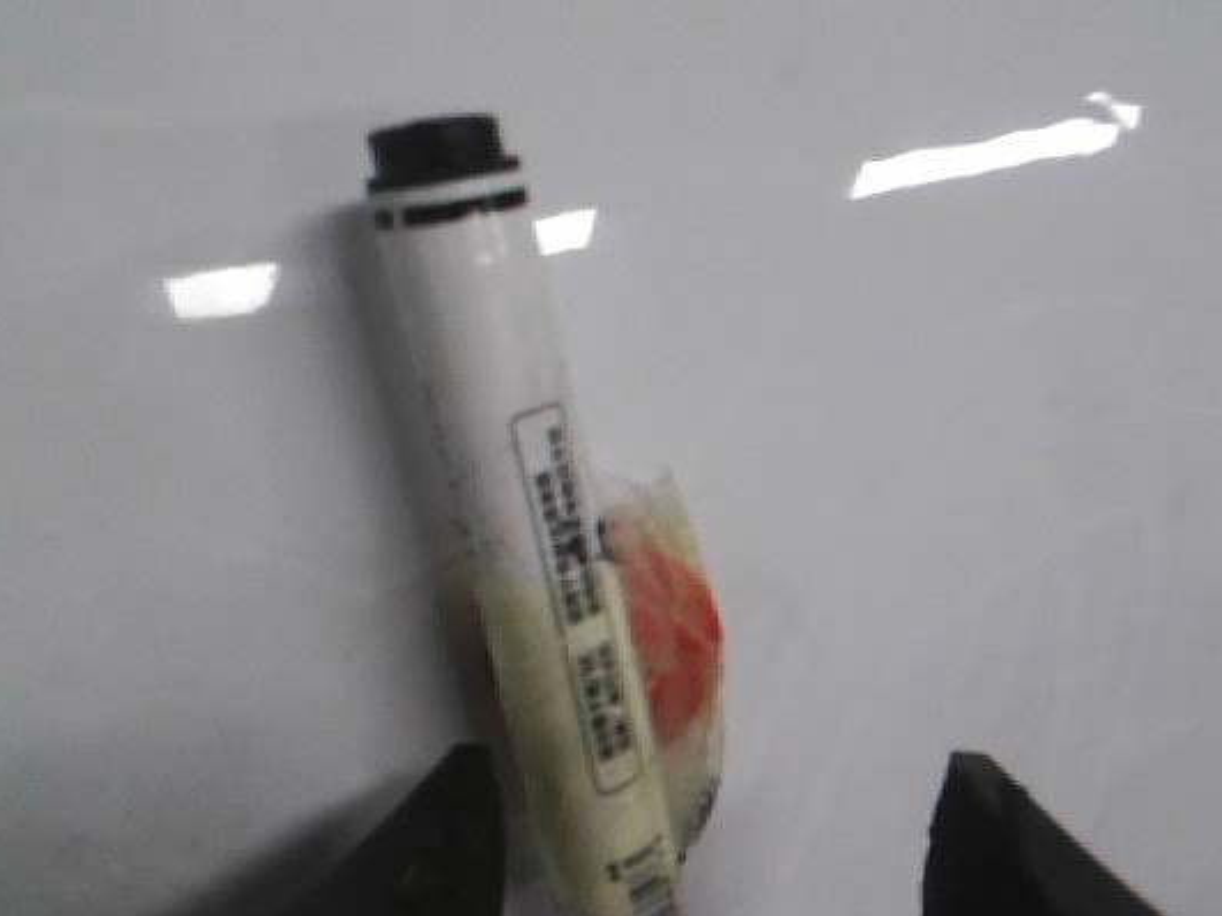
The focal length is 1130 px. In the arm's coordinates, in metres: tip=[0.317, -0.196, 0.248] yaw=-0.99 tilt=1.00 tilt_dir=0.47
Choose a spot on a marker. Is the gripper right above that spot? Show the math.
Marker: at (530, 599)
Spot straight below the gripper: (682, 895)
Offset right in the image: about -0.022 m
Offset up in the image: about 0.019 m
Image right, in the arm's axes = (cos(yaw), sin(yaw)) = (cos(-0.99), sin(-0.99)) = (0.549, -0.836)
Image up, in the arm's axes = (-sin(yaw), cos(yaw)) = (0.836, 0.549)
Move = offset right * image right + offset up * image up = -0.022 * (0.549, -0.836) + 0.019 * (0.836, 0.549) = (0.004, 0.029) m
Target = tip + move = (0.317, -0.196) + (0.004, 0.029) = (0.321, -0.167) m
Length of the move = sqrt(0.004^2 + 0.029^2) = 0.029 m
Lined up (within 0.02 m)? 0.029 >= 0.02, so no
